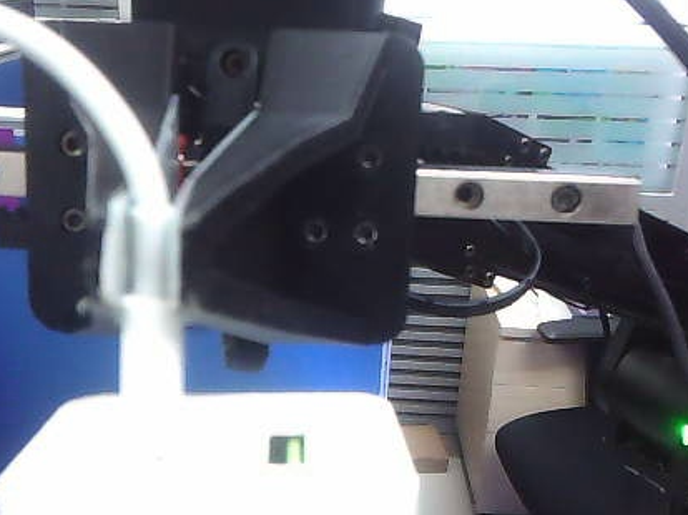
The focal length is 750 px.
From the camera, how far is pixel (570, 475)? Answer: 1482 millimetres or so.
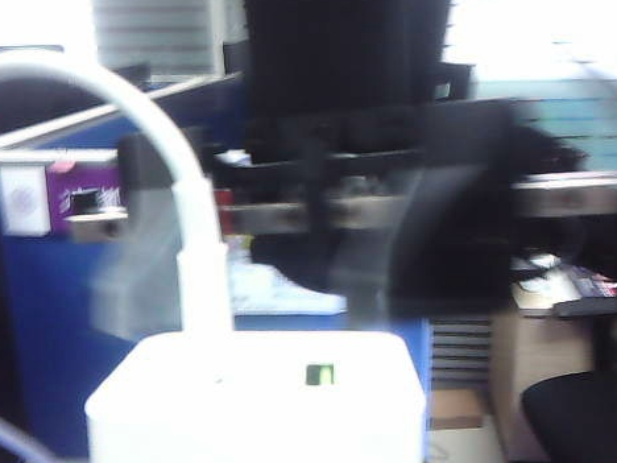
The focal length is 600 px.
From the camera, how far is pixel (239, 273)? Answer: 801 millimetres or so.
